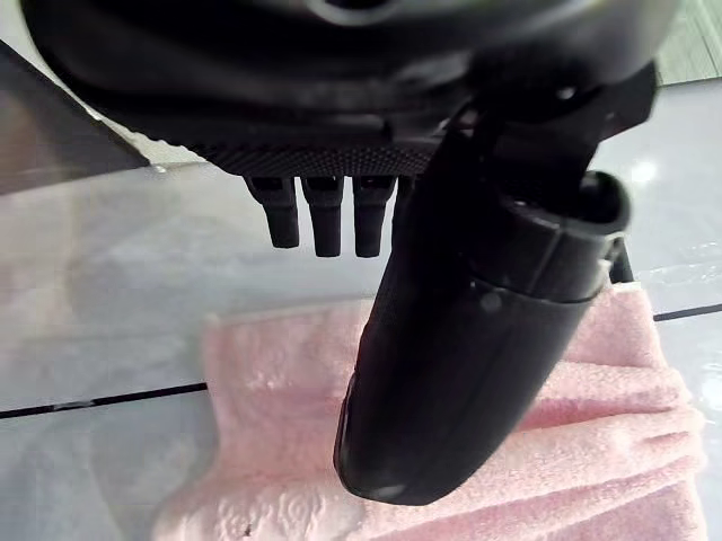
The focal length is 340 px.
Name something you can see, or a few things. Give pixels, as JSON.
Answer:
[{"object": "towel", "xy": [586, 440]}]

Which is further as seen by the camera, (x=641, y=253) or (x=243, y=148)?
(x=641, y=253)

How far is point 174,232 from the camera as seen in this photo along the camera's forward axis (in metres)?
0.331

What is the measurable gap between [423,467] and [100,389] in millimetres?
355

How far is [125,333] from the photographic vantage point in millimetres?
314

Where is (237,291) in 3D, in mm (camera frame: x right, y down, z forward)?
(-130, 7, 317)

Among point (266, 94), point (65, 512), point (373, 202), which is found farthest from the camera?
point (65, 512)

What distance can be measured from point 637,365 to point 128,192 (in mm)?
457

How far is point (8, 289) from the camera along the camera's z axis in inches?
12.81

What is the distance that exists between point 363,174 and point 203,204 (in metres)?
0.309

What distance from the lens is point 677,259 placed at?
31.5cm

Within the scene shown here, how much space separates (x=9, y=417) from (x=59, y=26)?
42.2 centimetres

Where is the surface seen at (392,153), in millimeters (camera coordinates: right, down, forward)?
(3, -24, 62)

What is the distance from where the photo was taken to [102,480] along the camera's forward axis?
0.953 feet

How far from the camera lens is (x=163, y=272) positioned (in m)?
0.323

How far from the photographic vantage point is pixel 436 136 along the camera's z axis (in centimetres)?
5.3

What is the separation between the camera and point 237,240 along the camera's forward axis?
32.7cm

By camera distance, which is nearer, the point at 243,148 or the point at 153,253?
the point at 243,148
